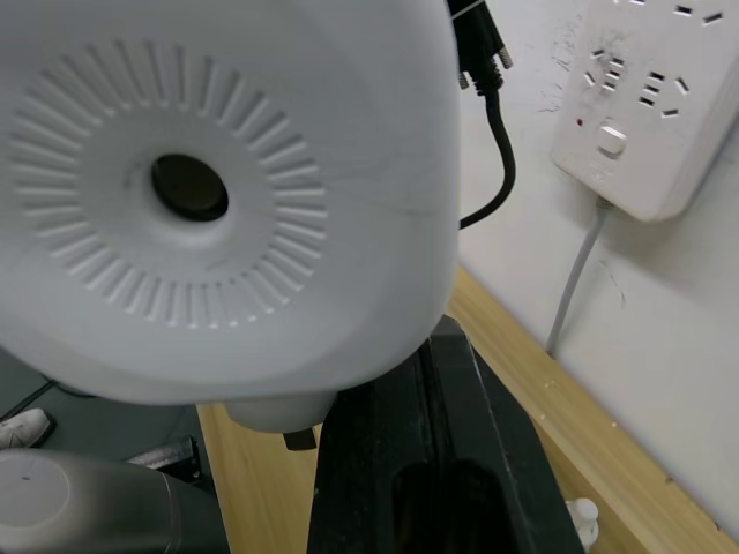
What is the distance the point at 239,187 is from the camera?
0.055m

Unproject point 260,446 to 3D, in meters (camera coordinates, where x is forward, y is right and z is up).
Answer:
(0.333, -0.081, -0.126)

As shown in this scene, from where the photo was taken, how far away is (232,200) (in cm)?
5.6

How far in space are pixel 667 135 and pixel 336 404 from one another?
0.783 ft

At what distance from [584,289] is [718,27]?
0.209 meters

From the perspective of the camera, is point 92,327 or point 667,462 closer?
point 92,327

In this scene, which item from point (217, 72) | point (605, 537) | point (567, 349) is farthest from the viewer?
point (567, 349)

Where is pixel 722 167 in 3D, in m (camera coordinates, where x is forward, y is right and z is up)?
(0.230, 0.183, 0.056)

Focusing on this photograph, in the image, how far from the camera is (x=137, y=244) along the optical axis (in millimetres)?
58

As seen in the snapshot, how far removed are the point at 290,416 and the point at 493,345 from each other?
1.163 feet

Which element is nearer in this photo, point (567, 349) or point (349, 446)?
point (349, 446)

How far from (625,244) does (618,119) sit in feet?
0.324

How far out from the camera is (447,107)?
0.050 m

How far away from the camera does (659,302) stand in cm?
29.9

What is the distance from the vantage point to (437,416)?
2.51 inches

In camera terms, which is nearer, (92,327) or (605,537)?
(92,327)

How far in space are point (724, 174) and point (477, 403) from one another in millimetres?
247

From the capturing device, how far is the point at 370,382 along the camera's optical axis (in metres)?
0.068

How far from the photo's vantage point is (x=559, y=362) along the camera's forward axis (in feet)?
1.309

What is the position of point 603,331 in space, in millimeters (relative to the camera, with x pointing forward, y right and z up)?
(360, 188, -45)

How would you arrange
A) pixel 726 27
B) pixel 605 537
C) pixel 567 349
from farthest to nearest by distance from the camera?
pixel 567 349 → pixel 605 537 → pixel 726 27

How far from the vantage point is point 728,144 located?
22.2cm

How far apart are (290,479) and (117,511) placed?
0.502ft
